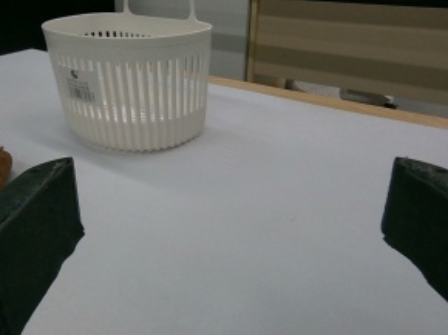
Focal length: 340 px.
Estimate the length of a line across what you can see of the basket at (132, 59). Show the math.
Physical size ~ 13.7 cm
Edge pixels: (57, 80), (209, 42)
Size in pixels = sqrt((209 - 57)**2 + (80 - 42)**2) = 157 px
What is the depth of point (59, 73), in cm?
28.8
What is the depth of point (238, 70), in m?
1.548
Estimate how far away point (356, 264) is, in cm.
18.7
